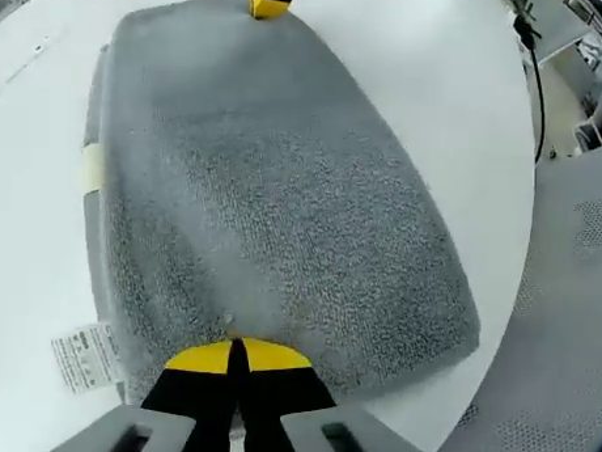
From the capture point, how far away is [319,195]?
13.7 cm

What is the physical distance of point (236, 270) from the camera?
4.61 inches

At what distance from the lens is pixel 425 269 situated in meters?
0.129

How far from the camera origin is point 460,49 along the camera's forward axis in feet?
0.867

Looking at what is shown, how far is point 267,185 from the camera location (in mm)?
135

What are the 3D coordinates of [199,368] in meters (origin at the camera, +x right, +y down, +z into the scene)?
(-0.031, 0.047, 0.078)

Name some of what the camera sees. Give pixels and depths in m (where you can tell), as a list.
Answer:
- grey towel (259, 186): 0.134 m
- white care label (87, 355): 0.103 m
- grey mesh chair (601, 290)

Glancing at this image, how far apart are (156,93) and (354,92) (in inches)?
5.19

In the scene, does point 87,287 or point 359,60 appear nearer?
point 87,287

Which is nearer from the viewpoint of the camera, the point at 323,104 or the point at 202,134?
the point at 202,134

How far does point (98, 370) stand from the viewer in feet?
0.335

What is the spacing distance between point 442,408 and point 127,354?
6.78 inches

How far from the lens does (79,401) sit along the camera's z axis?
0.301 feet

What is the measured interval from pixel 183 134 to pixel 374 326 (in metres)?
0.139

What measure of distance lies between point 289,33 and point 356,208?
161 mm

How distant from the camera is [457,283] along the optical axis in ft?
0.418

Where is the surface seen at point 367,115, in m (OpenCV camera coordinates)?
(0.044, -0.068, 0.164)

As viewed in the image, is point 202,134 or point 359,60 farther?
point 359,60
